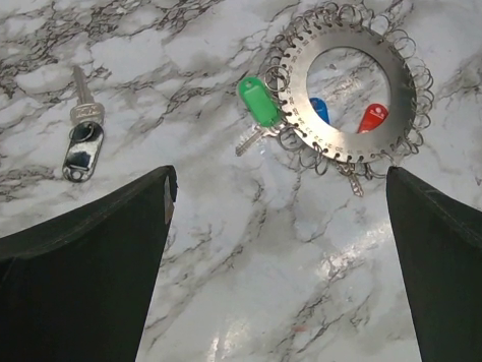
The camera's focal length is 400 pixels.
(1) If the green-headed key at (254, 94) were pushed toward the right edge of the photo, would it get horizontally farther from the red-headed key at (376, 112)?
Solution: No.
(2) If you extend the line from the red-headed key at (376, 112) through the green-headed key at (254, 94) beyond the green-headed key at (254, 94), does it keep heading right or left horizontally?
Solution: Left.
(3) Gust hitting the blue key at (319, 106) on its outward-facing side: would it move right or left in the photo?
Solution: Left.
